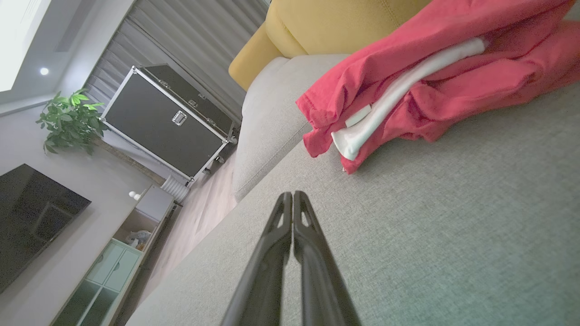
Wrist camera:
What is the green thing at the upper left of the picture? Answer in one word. Plant
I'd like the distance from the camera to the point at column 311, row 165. 309 millimeters
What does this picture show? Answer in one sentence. It shows a tilted view of a living room from a grey sofa, with a red cloth and a white object on the seat and a dark gripper at the bottom.
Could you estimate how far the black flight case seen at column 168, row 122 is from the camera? 2438 millimeters
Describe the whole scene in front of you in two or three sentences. I'm looking across a grey sofa seat with a yellow cushion at the back and a crumpled red cloth holding a curved white object. Beyond the sofa, the tilted view shows a wooden floor, a large black case with silver edges, a green plant and pale curtains or blinds. On the left there is a dark screen on the wall and a cabinet with shelves.
